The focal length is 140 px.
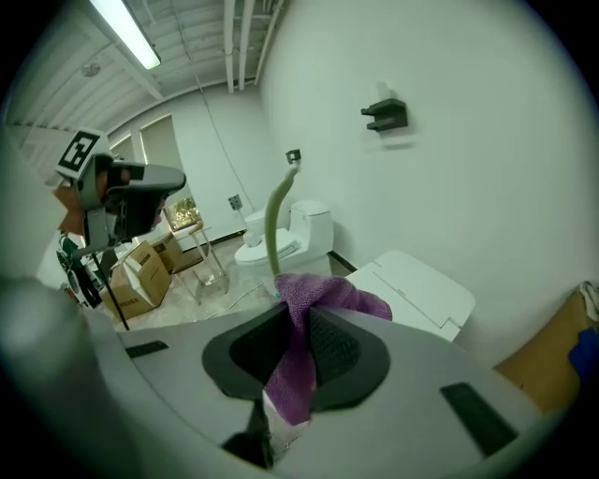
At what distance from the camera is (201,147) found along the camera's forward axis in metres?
1.835

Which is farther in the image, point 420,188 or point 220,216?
point 220,216

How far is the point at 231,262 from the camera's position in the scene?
1817mm

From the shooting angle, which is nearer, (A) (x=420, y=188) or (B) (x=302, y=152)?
(A) (x=420, y=188)

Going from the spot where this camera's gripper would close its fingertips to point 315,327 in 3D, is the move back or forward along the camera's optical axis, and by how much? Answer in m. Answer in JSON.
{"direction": "back", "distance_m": 0.019}

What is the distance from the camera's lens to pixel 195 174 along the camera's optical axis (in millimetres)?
1959

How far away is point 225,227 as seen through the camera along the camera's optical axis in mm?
2461

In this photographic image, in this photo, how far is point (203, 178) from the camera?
203.2 cm

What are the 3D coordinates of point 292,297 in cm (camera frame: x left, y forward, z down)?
(0.6, 10.0, 4.4)

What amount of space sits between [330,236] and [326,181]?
46.1 centimetres

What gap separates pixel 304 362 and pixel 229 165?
2680mm

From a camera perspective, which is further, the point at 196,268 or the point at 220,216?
the point at 220,216

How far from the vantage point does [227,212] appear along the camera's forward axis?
2.383 metres

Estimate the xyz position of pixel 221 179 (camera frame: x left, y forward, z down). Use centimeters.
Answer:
(134.5, 213.9, -99.9)

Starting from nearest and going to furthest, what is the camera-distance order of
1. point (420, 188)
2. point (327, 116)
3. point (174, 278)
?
1. point (420, 188)
2. point (327, 116)
3. point (174, 278)

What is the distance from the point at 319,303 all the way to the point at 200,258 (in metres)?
1.323

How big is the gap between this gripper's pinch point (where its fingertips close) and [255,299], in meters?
1.227

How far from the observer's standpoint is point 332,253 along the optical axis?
1421 mm

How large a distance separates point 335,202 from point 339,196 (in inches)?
3.09

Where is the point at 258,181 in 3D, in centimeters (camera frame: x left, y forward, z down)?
(72.9, 234.5, -99.8)

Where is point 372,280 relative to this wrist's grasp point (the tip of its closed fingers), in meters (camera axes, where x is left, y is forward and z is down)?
(-0.276, 0.373, 0.105)

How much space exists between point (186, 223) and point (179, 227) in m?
0.207

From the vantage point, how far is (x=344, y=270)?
1.239 meters

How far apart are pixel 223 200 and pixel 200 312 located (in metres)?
1.853

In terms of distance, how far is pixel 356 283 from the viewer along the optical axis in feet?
1.598

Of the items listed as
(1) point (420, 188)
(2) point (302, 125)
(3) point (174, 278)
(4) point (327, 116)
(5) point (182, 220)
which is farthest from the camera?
(5) point (182, 220)

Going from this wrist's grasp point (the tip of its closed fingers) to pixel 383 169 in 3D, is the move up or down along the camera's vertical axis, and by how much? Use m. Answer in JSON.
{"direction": "up", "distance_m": 0.380}
